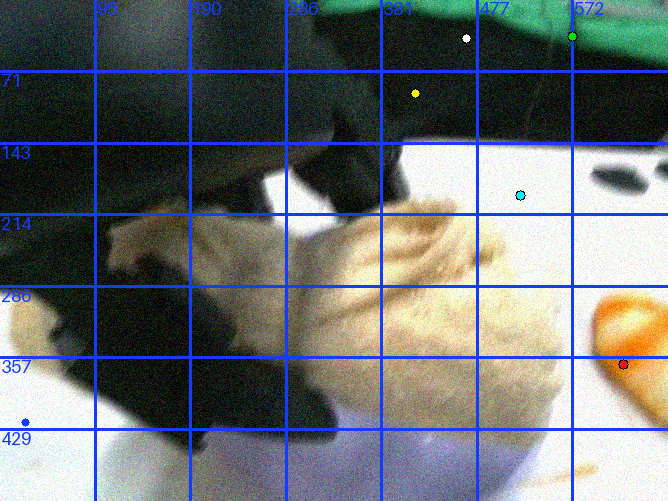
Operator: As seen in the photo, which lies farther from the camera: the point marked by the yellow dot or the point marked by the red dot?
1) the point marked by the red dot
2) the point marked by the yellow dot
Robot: 2
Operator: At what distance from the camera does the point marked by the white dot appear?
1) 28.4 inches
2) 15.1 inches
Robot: 1
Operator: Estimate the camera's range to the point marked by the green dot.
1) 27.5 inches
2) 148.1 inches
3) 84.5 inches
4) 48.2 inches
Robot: 1
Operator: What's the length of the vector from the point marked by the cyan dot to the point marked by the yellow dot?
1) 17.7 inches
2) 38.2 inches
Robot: 1
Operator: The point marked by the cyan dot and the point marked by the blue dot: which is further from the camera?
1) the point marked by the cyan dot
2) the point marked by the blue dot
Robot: 1
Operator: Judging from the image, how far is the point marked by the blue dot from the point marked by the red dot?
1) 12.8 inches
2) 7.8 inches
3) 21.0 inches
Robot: 1
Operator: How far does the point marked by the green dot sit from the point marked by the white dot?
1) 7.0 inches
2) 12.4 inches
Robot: 1
